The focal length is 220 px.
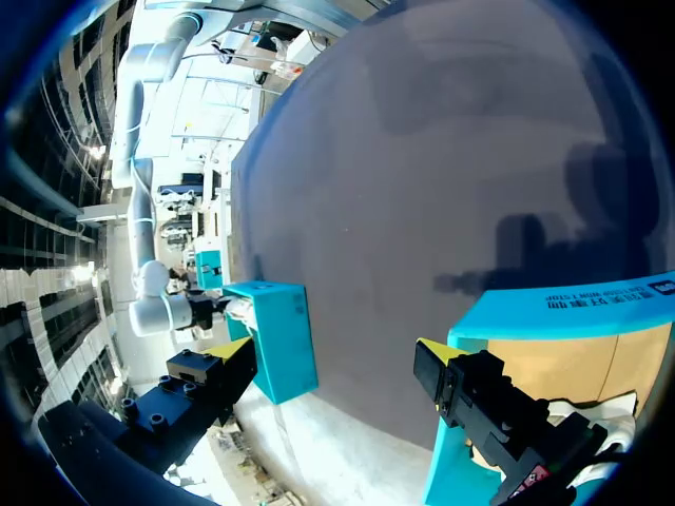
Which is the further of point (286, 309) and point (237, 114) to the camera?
point (237, 114)

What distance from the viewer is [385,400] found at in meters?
0.375

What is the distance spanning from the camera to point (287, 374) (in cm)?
49.6

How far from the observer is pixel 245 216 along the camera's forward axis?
34.40 inches

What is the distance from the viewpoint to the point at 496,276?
227 mm

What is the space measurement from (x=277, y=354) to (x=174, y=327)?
1.048 feet

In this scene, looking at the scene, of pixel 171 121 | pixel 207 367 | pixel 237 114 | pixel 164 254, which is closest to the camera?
pixel 207 367

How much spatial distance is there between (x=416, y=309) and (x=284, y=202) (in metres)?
0.455

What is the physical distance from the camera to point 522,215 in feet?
0.636

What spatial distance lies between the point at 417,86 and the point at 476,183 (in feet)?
0.640

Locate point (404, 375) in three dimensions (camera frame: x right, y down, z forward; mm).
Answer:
(121, 207, 341)

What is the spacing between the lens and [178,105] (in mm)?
1273

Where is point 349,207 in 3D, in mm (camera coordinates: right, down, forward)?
(26, -97, 415)

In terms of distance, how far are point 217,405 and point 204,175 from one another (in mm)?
4665

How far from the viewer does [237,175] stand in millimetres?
955

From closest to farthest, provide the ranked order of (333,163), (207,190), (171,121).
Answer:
(333,163) < (171,121) < (207,190)

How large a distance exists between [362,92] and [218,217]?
143.7cm

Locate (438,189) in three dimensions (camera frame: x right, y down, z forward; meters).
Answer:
(0.144, -0.097, 0.280)

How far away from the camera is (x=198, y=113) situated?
2644 mm

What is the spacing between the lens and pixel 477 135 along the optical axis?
220 millimetres

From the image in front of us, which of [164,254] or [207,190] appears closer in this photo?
[207,190]

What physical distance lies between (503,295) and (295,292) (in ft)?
1.462

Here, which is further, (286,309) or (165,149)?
(165,149)
